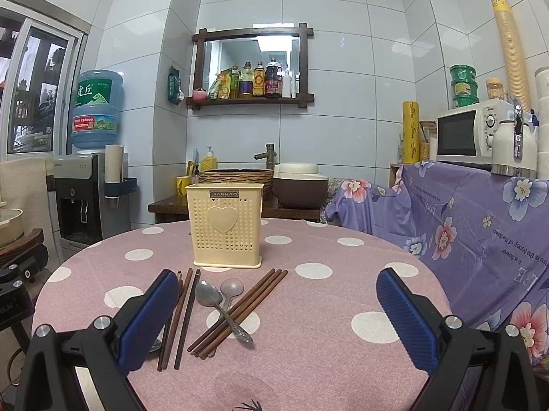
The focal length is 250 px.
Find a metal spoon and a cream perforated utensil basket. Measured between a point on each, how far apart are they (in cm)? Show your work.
Metal spoon: at (207, 294), depth: about 32.7 cm
Cream perforated utensil basket: at (225, 213), depth: about 43.6 cm
Difference across the image: about 11.3 cm
Depth difference = 43.6 - 32.7 = 10.9 cm
Total distance = sqrt(difference across the image^2 + depth difference^2) = sqrt(11.3^2 + 10.9^2) = 15.7 cm
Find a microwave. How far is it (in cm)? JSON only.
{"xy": [467, 130], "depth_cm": 76.1}
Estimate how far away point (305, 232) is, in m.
0.70
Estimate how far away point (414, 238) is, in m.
0.98
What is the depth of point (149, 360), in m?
0.20
